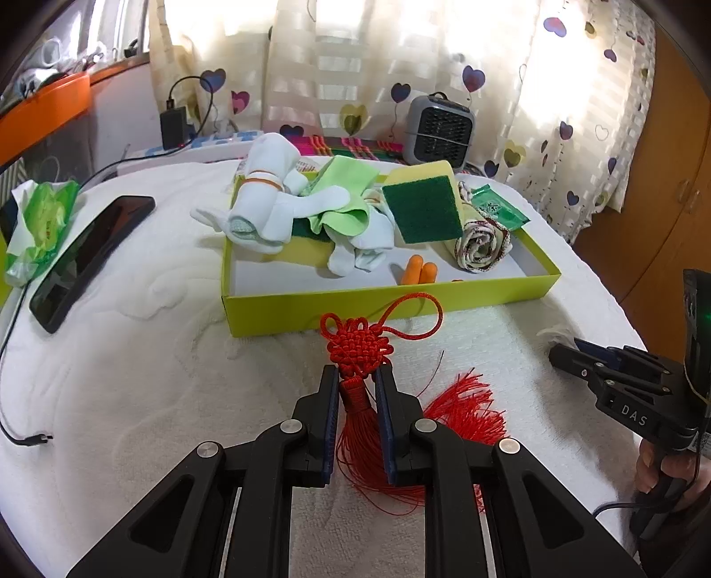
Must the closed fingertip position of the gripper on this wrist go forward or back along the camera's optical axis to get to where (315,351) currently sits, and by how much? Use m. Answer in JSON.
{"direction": "forward", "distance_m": 0.024}

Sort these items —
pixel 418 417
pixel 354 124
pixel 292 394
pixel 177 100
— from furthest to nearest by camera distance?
pixel 354 124
pixel 177 100
pixel 292 394
pixel 418 417

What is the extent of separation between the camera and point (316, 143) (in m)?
0.434

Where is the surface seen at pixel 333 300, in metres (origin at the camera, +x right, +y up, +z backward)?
(-0.011, 0.001, -0.141)

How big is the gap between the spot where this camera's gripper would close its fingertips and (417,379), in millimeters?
45

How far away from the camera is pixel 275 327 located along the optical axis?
147 mm

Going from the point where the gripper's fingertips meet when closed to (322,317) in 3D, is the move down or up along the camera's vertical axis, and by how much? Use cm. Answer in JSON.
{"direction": "up", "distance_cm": 2.7}

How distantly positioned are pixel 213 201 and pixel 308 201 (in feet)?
0.442

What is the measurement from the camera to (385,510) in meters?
0.101

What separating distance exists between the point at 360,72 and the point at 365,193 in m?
0.372

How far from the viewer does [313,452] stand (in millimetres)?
71

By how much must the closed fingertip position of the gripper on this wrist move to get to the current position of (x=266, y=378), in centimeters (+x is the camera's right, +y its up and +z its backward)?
(-4.7, -0.6, -0.8)

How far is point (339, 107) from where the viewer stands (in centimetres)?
42.3

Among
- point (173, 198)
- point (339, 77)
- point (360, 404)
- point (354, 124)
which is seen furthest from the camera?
point (354, 124)

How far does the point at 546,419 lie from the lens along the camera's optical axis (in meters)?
0.143

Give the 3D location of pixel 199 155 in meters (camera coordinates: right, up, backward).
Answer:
(-0.232, 0.219, -0.319)

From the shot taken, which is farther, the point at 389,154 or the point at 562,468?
the point at 389,154

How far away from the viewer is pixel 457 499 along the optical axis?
0.048 meters

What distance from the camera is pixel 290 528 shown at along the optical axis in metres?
0.088

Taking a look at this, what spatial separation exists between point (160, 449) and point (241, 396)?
0.056 metres

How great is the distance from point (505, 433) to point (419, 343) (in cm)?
8.2

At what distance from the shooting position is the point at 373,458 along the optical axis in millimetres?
107

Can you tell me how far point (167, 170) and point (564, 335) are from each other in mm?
481

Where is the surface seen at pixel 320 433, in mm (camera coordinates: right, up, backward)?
(-11, -40, -76)

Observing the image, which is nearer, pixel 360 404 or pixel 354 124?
pixel 360 404

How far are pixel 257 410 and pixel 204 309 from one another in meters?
0.076

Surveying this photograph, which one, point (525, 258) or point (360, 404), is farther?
point (525, 258)
